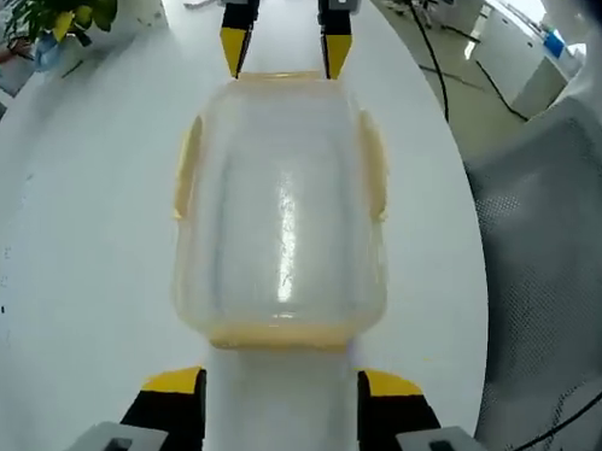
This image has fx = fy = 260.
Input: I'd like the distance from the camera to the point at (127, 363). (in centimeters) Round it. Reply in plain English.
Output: Its depth is about 15cm.
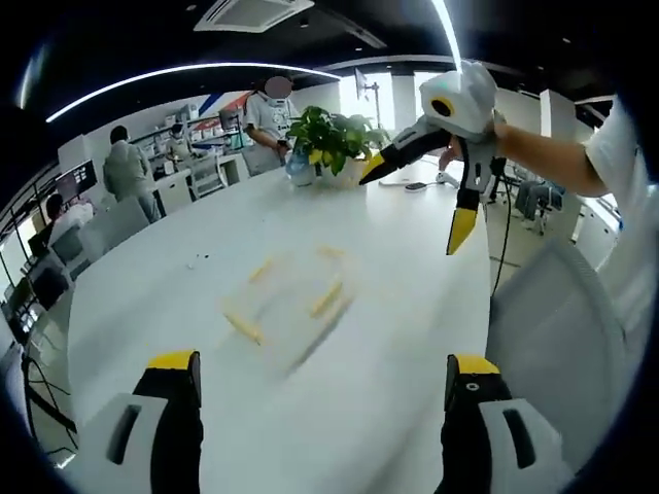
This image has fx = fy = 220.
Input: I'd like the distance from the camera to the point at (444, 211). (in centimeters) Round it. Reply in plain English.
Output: Its depth is about 60cm.
